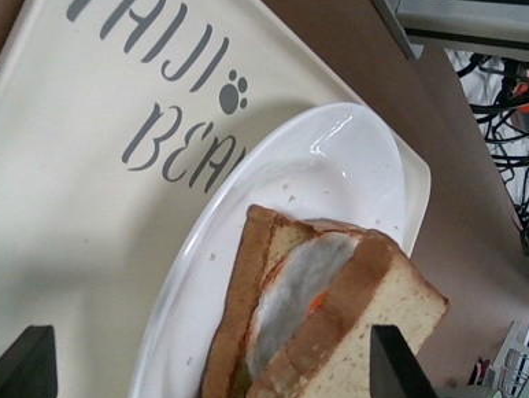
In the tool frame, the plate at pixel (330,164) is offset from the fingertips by 5.7 centimeters to the right, 3.4 centimeters up and 14.1 centimeters forward.
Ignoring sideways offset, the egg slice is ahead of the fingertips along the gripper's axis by 10.2 centimeters.
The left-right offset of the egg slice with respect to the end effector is 3.4 centimeters to the right.
